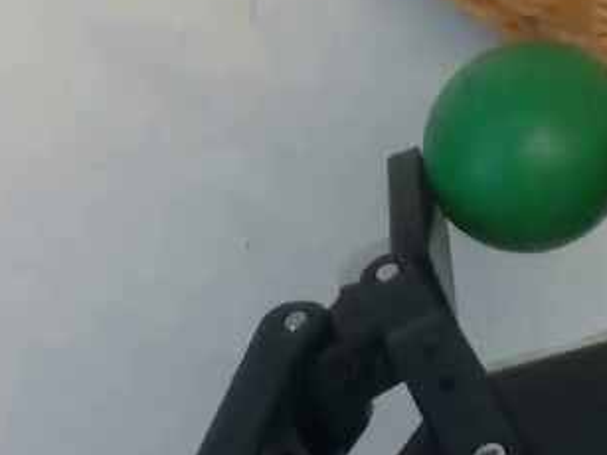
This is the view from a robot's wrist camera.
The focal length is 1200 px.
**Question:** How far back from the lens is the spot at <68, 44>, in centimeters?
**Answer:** The z-distance from the camera to the spot at <68, 44> is 44.1 centimeters.

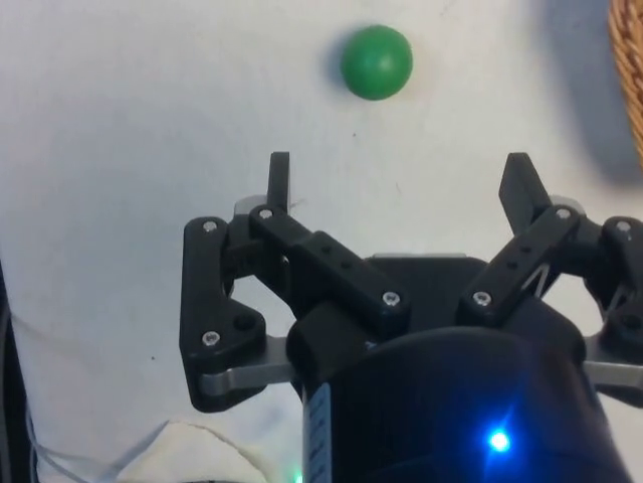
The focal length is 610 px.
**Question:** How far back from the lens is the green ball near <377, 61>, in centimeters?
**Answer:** The z-distance from the camera to the green ball near <377, 61> is 36.1 centimeters.

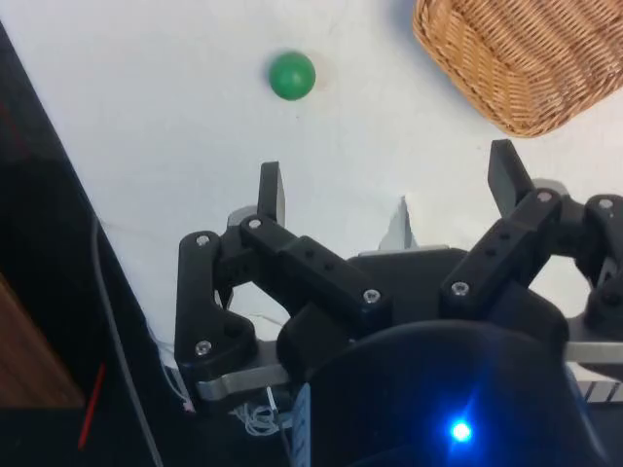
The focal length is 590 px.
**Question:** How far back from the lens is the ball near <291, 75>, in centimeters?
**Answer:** The z-distance from the camera to the ball near <291, 75> is 54.2 centimeters.

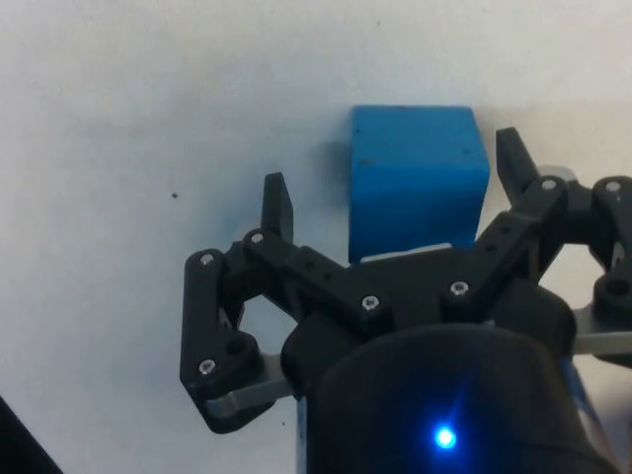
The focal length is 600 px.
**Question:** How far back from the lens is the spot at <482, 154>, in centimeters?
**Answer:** The z-distance from the camera to the spot at <482, 154> is 21.9 centimeters.

